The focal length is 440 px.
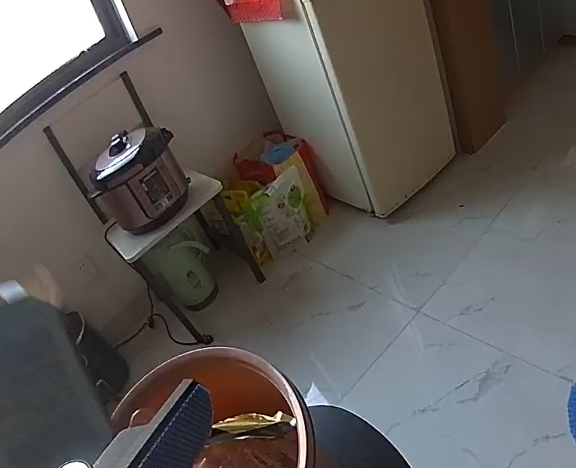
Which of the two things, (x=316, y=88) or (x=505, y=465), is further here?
(x=316, y=88)

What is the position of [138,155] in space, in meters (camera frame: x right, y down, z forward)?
(-0.445, -0.227, 1.236)

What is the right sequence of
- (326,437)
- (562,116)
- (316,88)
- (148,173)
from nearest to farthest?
1. (326,437)
2. (148,173)
3. (316,88)
4. (562,116)

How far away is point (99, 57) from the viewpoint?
1.520m

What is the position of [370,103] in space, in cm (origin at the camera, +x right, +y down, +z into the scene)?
(25.8, -42.8, 139.0)

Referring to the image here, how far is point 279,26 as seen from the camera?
4.365 feet

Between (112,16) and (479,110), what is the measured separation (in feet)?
5.090

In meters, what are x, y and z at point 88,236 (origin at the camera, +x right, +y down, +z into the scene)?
(-0.778, 0.001, 1.588)

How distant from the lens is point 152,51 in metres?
1.511

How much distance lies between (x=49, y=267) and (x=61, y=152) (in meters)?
0.425

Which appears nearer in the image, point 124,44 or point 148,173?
point 148,173

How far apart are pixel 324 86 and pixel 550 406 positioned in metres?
1.138

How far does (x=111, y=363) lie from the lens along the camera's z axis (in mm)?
1497

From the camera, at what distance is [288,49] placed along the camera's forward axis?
1.379 meters

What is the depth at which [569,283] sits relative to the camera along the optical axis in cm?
109.8

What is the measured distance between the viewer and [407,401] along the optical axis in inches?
41.83

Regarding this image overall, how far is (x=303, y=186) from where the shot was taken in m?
1.690

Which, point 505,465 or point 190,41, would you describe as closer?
point 505,465

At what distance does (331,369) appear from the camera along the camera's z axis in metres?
1.242

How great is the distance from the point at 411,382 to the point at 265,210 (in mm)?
803

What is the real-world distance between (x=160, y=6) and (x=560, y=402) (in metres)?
1.805

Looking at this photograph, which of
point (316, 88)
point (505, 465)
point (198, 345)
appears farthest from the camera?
point (198, 345)

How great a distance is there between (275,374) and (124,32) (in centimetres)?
158.9
